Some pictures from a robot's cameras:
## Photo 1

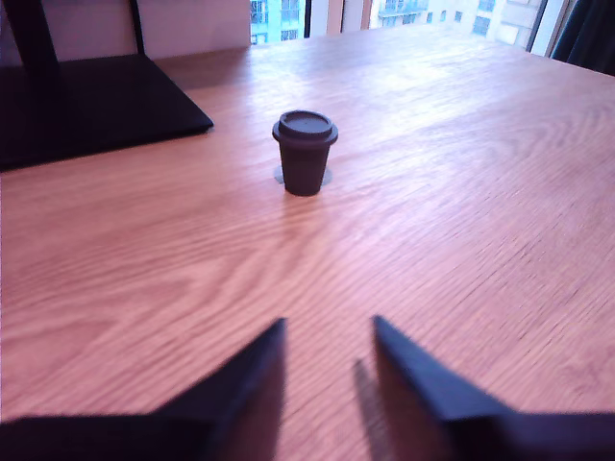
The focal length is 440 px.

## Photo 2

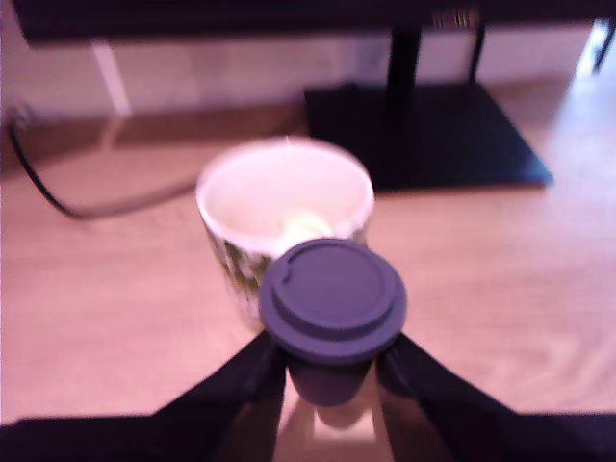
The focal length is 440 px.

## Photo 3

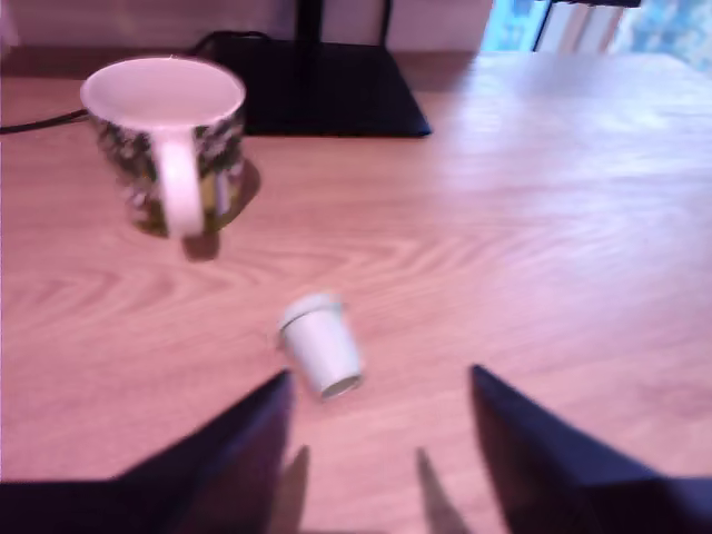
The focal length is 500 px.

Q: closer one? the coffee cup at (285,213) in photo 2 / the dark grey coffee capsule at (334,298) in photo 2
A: The dark grey coffee capsule sits closer.
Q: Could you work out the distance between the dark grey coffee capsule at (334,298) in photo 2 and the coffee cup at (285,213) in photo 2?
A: It comes to 16.1 cm.
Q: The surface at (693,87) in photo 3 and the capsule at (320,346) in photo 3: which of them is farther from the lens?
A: The surface at (693,87) in photo 3 is further.
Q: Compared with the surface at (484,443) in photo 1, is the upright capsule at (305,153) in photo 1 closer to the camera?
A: No
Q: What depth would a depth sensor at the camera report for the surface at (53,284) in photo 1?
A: About 18.9 cm.
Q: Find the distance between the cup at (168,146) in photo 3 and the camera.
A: Roughly 25.8 cm.
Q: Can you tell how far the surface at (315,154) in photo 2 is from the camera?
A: Its depth is about 24.0 cm.
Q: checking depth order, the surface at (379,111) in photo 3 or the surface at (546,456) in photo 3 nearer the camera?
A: The surface at (546,456) in photo 3 is closer to the camera.
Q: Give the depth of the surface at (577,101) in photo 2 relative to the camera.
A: Its depth is about 41.9 cm.
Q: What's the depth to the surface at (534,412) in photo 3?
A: That's 10.2 cm.
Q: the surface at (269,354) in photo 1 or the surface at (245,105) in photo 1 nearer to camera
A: The surface at (269,354) in photo 1 is nearer the lens.
